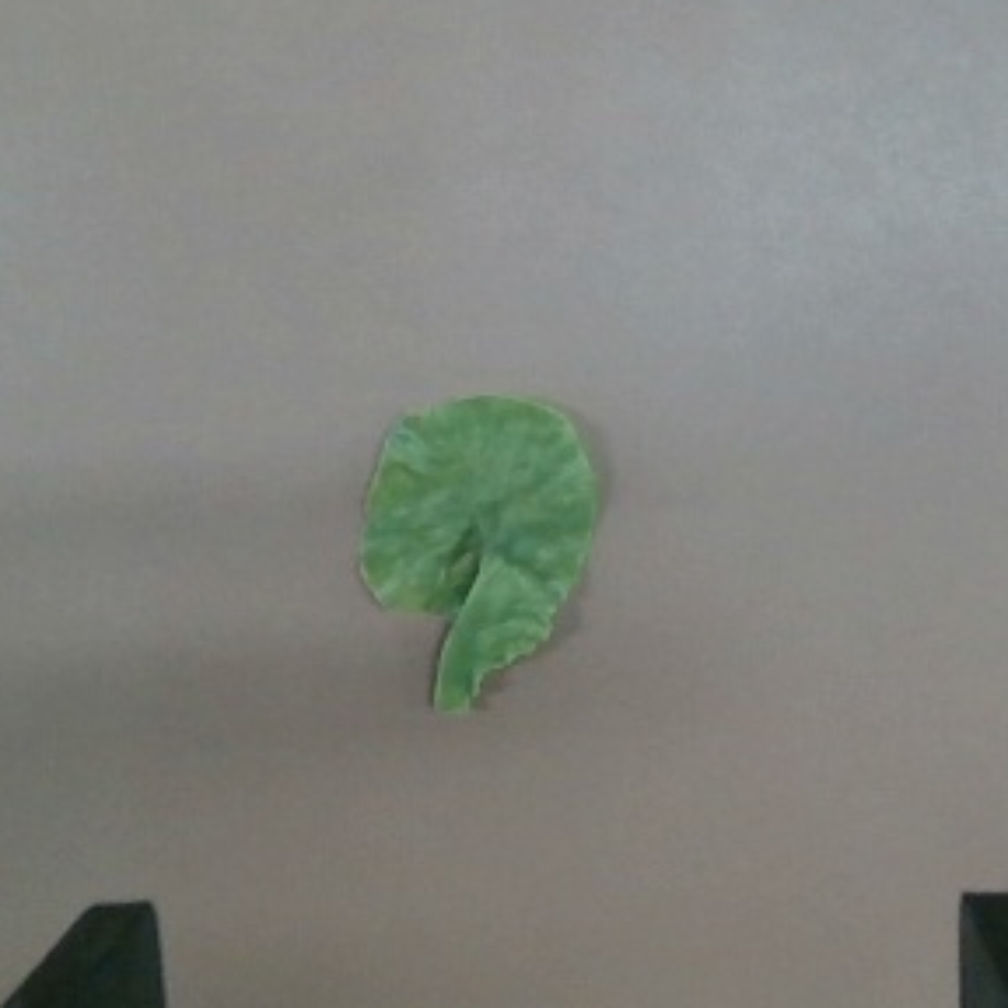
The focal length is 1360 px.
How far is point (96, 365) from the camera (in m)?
0.618
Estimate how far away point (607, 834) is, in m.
0.635
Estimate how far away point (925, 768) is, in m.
0.631
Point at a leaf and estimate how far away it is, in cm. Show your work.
Pixel: (481, 495)
Endpoints: (455, 707), (496, 398)
Size in pixels = √((496 - 455)² + (707 - 398)²) = 312 px
Real size ≈ 14.4 cm
Depth = focal length × real size / size in pixels = 1360 × 14.4 / 312 = 62.8 cm
